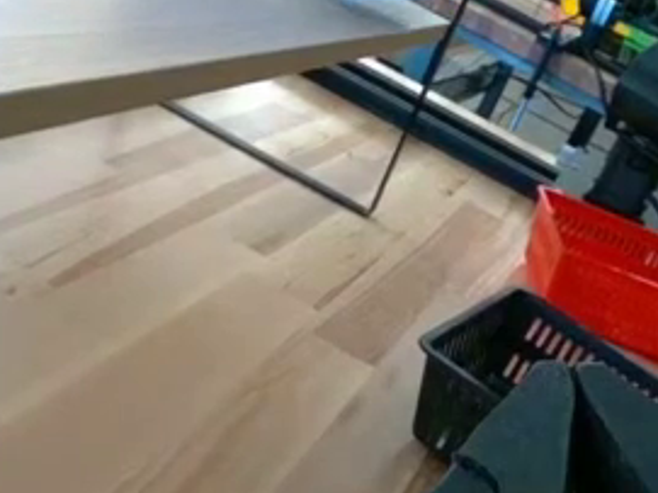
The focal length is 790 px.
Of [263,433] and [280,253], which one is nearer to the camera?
[263,433]

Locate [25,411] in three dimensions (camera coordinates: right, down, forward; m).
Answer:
(-0.108, 0.061, 0.319)

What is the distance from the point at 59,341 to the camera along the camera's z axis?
1.174ft

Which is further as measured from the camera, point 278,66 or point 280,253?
point 280,253

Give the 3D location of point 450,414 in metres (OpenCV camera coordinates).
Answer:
(0.054, 0.075, 0.347)

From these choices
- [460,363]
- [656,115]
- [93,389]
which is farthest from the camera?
[656,115]

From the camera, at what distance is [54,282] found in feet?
1.28

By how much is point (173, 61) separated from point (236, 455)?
160 millimetres

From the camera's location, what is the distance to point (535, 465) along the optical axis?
70 mm

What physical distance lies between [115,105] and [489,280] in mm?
363

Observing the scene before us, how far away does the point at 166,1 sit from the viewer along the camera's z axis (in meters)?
0.30

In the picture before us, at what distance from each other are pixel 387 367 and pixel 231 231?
131 millimetres

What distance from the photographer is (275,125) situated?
65.4cm

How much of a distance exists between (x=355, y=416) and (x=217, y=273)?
118 millimetres

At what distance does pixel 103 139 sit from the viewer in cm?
52.8

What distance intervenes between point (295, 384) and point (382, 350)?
0.07m

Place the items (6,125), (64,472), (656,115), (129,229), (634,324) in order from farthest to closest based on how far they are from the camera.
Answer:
(656,115) → (634,324) → (129,229) → (64,472) → (6,125)

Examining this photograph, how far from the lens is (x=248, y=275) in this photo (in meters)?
0.45

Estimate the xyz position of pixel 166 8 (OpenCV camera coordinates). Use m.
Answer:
(-0.054, -0.083, 0.296)

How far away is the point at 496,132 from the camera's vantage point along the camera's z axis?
82.3cm

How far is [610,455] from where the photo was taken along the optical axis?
0.251 ft

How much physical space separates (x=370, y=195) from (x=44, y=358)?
30.4 cm
